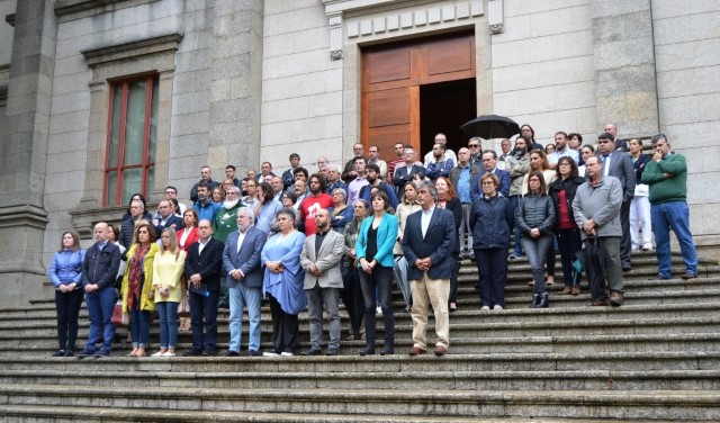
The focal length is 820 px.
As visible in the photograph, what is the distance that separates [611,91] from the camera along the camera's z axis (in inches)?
523

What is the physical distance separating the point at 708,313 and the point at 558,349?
5.31 feet

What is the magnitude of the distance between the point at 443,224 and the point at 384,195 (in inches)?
35.4

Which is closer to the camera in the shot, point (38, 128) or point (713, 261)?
point (713, 261)

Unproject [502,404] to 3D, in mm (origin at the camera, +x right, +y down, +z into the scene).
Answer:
(1238, 1679, 7141)

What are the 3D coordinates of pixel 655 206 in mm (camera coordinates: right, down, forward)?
(3607, -62, 10023)

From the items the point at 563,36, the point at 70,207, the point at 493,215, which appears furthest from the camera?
the point at 70,207

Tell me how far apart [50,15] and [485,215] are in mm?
13094

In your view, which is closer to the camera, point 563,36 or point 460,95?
point 563,36

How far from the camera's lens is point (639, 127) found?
12.9m

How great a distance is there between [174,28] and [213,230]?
747 centimetres

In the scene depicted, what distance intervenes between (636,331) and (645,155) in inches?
140

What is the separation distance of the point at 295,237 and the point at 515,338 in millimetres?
2938

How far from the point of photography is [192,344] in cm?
1025

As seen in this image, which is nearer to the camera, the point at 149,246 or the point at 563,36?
the point at 149,246

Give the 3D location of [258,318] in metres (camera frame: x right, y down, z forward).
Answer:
(-1.23, 1.30, 9.93)

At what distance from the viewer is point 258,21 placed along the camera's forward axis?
1673 cm

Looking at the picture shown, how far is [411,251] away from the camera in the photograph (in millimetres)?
8992

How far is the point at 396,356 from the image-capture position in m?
8.57

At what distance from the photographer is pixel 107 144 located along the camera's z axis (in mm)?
18047

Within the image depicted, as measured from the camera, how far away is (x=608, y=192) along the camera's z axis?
9.39 metres

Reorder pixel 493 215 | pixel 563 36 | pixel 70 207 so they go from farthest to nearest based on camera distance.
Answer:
1. pixel 70 207
2. pixel 563 36
3. pixel 493 215

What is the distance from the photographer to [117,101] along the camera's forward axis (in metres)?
18.2
